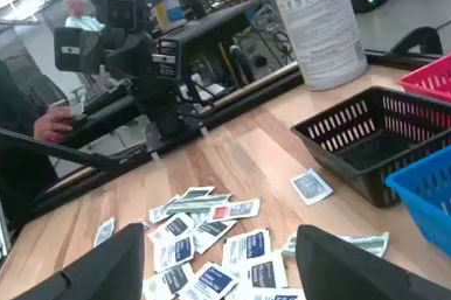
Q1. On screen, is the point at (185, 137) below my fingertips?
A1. No.

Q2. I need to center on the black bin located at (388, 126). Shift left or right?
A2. I'm going with right.

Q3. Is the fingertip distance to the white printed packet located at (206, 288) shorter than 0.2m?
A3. No

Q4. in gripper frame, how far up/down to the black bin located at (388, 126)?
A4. It's 4cm down in the gripper's frame.

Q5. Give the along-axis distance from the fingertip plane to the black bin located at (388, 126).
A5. Around 32cm to go.

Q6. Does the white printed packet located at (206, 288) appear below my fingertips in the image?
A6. Yes.

